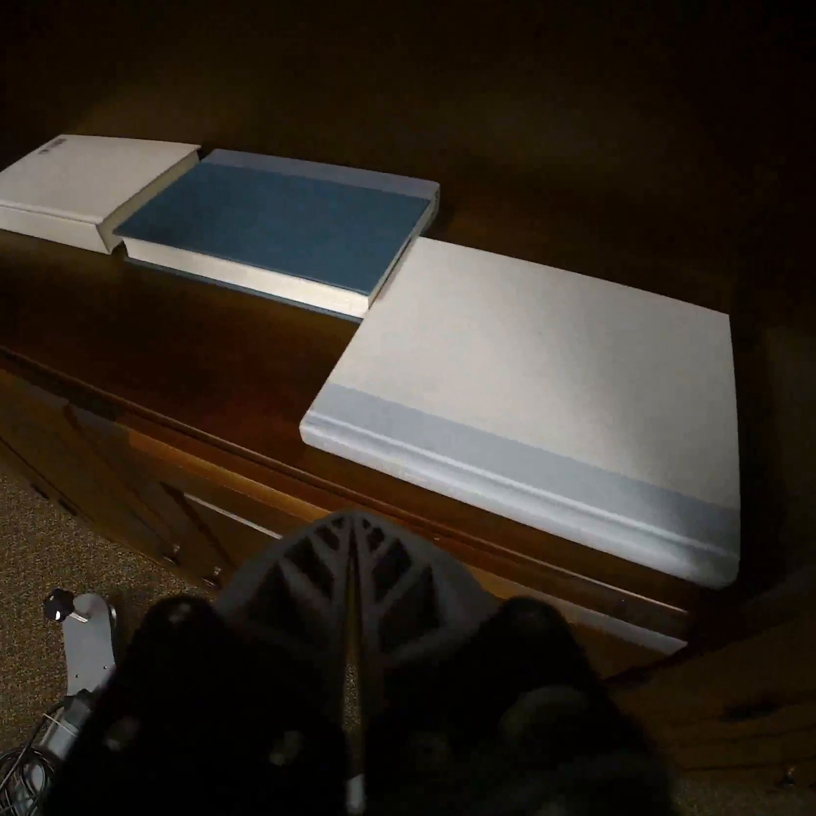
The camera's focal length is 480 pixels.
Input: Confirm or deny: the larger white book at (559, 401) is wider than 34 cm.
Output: no
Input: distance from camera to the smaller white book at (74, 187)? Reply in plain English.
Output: It's roughly 44.7 cm from the lens.
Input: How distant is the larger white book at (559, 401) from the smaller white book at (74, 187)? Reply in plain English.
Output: Roughly 48.3 cm.
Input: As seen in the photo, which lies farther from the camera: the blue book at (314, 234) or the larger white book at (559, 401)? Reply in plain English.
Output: The blue book is farther.
